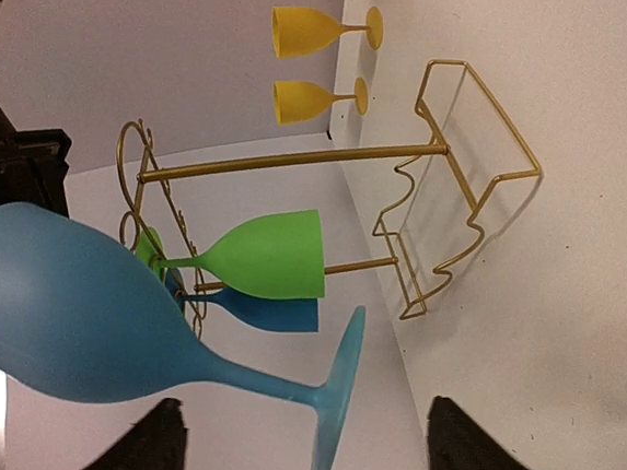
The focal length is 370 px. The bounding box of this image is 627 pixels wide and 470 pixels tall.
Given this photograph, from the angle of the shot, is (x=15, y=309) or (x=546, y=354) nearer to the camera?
(x=15, y=309)

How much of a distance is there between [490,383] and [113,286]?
0.434 meters

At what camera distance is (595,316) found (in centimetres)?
22.7

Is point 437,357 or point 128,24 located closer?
point 437,357

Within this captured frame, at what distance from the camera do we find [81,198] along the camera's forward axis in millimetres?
894

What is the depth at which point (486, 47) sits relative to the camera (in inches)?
11.87

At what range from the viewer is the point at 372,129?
660mm

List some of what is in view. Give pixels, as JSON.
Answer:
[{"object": "rack", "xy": [451, 148]}, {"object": "green glass", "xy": [270, 255]}]

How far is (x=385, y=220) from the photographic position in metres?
0.681

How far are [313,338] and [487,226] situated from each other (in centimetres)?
46.9

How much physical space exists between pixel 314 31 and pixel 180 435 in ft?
1.825

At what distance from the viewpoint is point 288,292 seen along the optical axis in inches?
12.79

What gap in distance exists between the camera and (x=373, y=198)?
72.2cm

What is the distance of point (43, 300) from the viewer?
2.92 inches

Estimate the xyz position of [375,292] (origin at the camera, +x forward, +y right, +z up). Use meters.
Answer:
(0.795, 0.135, -0.125)

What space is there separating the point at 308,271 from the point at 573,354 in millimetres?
243

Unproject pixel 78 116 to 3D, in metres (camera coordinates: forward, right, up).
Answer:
(0.787, -0.601, 0.301)

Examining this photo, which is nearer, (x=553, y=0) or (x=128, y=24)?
(x=553, y=0)
